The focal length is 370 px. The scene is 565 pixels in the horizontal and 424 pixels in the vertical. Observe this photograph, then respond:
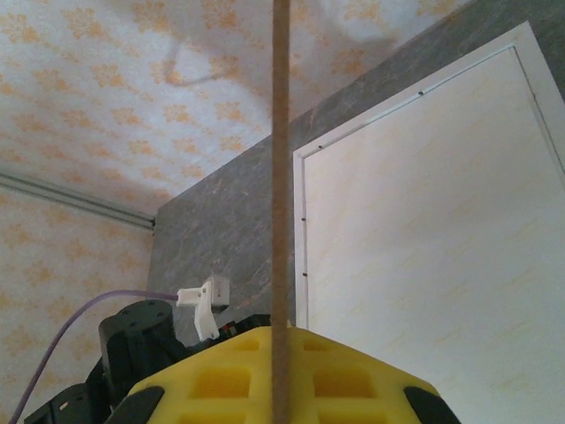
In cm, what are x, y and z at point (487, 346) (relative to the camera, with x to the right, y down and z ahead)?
(19.1, 12.5, 34.5)

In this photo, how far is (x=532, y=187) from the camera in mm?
358

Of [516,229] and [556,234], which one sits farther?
[516,229]

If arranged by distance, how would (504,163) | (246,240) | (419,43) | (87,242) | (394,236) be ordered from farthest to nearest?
(87,242), (246,240), (419,43), (394,236), (504,163)

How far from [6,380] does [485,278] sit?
0.866 meters

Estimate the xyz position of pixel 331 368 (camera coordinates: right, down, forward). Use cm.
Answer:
(0.9, 3.0, 7.1)

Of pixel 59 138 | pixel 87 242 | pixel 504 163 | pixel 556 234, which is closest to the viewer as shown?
pixel 556 234

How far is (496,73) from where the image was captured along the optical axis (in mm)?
419

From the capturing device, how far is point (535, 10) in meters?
0.408

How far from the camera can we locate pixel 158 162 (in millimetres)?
798

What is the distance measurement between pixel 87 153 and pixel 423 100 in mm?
658

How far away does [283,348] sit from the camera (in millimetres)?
61

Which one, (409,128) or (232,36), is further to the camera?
(232,36)

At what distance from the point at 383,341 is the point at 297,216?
23.3cm

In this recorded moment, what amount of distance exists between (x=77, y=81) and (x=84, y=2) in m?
0.153

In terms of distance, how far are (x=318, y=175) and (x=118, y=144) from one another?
0.423 meters

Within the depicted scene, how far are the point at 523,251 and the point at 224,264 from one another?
482 mm

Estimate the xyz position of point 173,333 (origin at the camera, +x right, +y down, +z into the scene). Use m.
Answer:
(-0.111, 0.123, 0.379)

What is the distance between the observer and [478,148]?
40.7 centimetres

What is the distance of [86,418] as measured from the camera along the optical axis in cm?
34.3

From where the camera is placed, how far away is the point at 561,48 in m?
0.376

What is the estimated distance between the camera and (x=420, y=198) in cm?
44.2

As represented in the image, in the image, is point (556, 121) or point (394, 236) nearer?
point (556, 121)
